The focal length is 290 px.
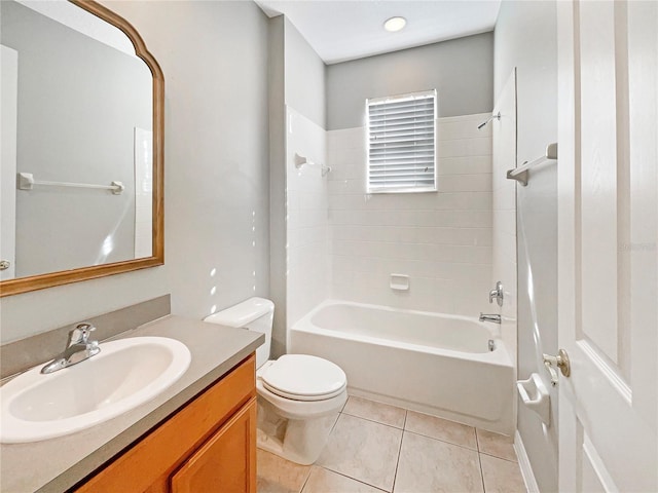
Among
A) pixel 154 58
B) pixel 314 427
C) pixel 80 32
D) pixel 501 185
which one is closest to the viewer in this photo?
pixel 80 32

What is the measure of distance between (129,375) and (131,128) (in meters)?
0.95

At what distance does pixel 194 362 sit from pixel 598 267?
3.48 ft

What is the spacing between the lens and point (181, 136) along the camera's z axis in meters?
1.42

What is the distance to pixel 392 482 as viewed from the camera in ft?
4.73

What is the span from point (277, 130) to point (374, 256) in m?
1.39

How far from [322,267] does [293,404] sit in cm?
147

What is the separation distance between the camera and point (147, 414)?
675 millimetres

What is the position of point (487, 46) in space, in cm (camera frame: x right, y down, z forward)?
(127, -160, 232)

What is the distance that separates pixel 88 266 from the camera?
3.45 feet

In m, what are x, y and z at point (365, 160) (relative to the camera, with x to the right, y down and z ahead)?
(0.34, -0.81, 2.74)

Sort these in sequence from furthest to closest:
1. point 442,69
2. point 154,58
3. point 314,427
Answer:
1. point 442,69
2. point 314,427
3. point 154,58

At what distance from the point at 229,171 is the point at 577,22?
63.3 inches

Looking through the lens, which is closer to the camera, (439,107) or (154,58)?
(154,58)

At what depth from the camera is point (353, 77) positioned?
2.72 metres

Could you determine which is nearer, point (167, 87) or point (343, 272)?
point (167, 87)

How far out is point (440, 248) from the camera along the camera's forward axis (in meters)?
2.52

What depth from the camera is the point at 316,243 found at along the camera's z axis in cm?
266

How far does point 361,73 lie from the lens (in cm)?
269

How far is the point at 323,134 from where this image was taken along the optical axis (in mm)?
2771

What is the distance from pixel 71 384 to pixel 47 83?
95cm

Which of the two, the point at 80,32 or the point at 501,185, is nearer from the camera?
the point at 80,32

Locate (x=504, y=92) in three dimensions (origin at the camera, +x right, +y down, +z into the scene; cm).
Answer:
(116, -102, 193)
